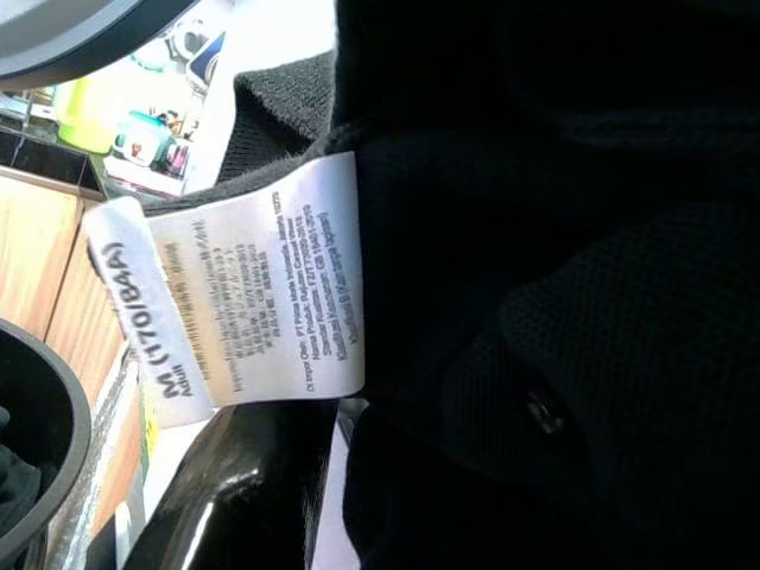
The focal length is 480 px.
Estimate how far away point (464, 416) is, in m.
0.06
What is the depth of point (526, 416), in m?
0.06
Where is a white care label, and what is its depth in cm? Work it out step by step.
Pixel: (263, 266)
Edge pixels: (121, 319), (359, 271)
Apparent span = sqrt((359 - 121)^2 + (319 - 271)^2) = 243 px
Physical span ≈ 3.2 cm
Depth = focal length * physical span / apparent span = 480 * 3.2 / 243 = 6.3 cm
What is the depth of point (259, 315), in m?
0.06
